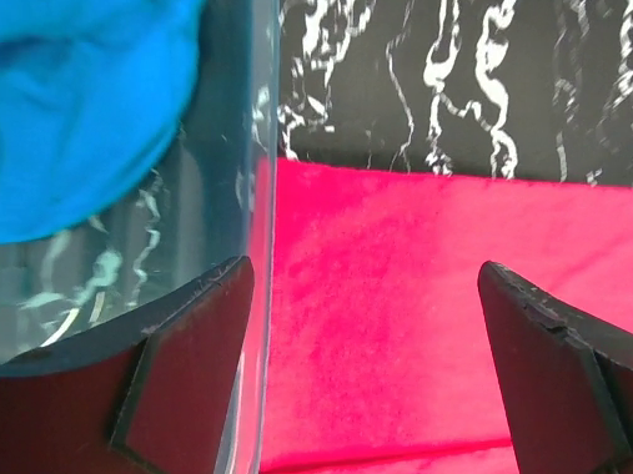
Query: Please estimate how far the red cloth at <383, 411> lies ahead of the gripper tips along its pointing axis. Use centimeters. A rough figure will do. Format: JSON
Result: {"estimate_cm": 2}
